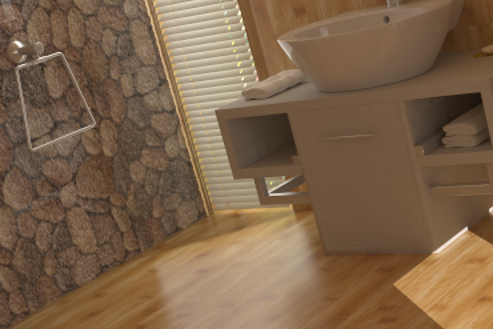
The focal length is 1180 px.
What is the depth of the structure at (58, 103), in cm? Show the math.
Opposite edges: (16, 40), (37, 150)
Physical size ≈ 41.3 cm
Size in the image = √((37 − 16)² + (150 − 40)²) = 112 px
Depth = focal length × physical size ÷ size in the image = 1180 × 41.3 ÷ 112 = 435.1 cm
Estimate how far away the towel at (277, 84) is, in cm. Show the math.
Opposite edges: (242, 98), (303, 73)
Physical size ≈ 24.1 cm
Size in the image = √((303 − 242)² + (98 − 73)²) = 66 px
Depth = focal length × physical size ÷ size in the image = 1180 × 24.1 ÷ 66 = 430.9 cm
